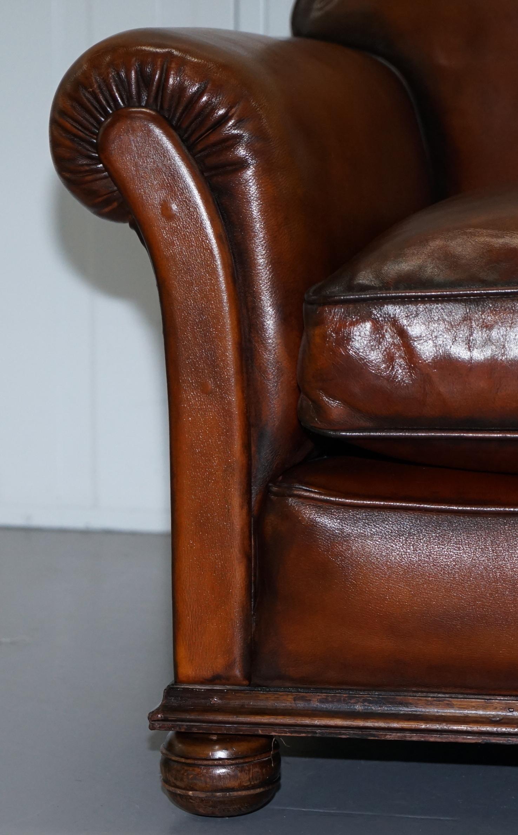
Estimate the actual length of the turned wooden bun foot near 220,772. Report lengths in centimetres.
Answer: 9.5 cm
Sanity check: how long is the leather scroll arm front near 256,240 really in centimetres?
Answer: 50.7 cm
